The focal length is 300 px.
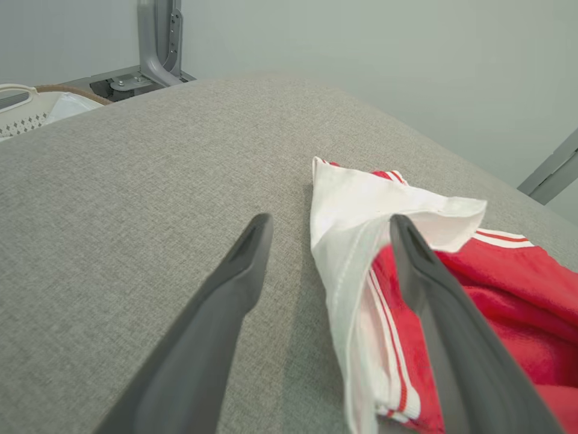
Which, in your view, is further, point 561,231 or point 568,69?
point 568,69

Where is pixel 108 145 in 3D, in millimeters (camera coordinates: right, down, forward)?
(-130, -52, 222)

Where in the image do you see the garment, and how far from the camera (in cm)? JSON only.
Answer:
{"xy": [509, 302], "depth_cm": 17.1}

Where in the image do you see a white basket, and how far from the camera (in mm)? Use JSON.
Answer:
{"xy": [9, 114], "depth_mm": 540}

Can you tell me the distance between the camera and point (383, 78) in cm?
63.2

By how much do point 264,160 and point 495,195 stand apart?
26.5 cm

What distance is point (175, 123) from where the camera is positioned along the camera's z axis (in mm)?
255

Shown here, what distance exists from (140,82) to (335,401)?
943 millimetres

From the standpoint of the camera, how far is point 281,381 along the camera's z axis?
5.63 inches

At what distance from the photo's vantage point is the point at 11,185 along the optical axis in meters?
0.184

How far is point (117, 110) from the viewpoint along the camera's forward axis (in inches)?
10.24

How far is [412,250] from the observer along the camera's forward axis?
0.082 m

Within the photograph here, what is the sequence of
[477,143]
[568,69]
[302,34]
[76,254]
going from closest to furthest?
[76,254]
[568,69]
[477,143]
[302,34]

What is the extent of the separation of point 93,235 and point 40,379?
71mm

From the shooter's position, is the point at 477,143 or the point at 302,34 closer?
the point at 477,143

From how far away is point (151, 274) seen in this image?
0.536 ft

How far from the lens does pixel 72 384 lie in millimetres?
130

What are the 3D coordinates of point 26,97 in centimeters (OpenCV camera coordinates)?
(-47.3, -21.6, 54.9)

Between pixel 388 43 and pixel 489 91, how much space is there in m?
0.235
